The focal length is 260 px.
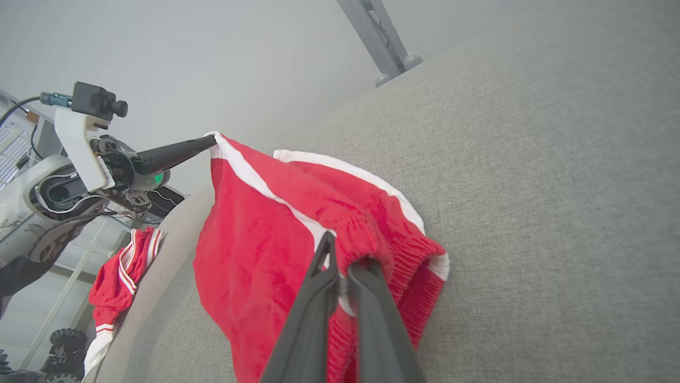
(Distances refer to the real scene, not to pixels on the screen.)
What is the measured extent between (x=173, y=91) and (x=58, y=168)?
1.780 feet

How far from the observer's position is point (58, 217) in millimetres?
252

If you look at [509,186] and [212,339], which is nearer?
[509,186]

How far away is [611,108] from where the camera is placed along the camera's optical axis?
0.474 ft

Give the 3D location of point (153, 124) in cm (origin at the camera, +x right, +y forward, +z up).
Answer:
(-57.3, 80.6, 20.4)

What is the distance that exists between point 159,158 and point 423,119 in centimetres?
27.8

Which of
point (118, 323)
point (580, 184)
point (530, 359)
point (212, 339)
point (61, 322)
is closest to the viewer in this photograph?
point (530, 359)

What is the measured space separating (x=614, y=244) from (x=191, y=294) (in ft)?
1.259

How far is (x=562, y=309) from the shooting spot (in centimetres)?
11.2

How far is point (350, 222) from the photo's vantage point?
95 mm

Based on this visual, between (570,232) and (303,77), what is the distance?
61.7 centimetres

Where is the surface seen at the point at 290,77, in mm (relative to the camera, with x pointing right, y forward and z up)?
(-116, 635, 272)

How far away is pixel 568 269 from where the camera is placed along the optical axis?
11.8cm

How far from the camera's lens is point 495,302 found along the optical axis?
0.422 feet

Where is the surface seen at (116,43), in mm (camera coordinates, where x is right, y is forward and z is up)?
(-534, 609, 354)

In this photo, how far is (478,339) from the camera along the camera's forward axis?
4.93 inches

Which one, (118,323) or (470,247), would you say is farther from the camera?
(118,323)

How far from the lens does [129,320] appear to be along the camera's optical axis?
0.417 m

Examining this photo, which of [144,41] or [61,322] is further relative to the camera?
[61,322]

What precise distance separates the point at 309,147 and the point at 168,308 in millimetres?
285

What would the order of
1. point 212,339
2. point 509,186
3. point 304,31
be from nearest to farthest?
point 509,186
point 212,339
point 304,31

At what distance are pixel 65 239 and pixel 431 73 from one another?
1.433ft

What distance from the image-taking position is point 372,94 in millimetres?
346
